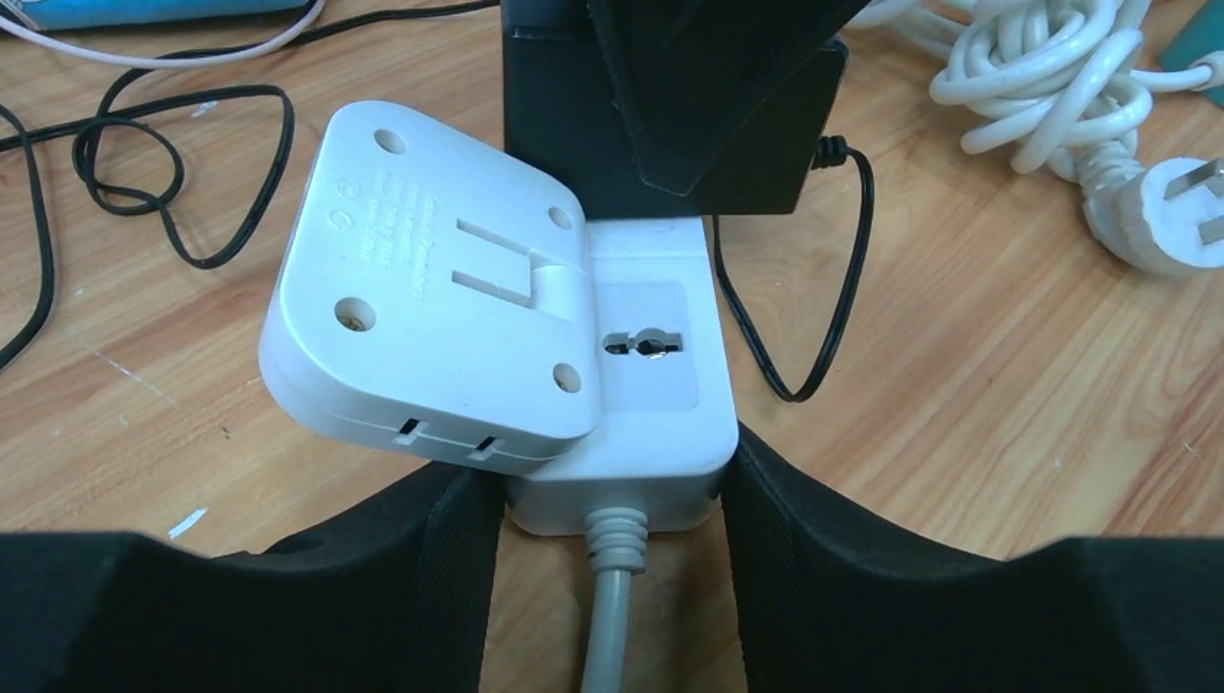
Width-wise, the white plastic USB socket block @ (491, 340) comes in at 0.08 m.
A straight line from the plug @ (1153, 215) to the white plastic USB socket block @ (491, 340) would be 0.20 m long.
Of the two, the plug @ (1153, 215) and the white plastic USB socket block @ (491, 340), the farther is the plug.
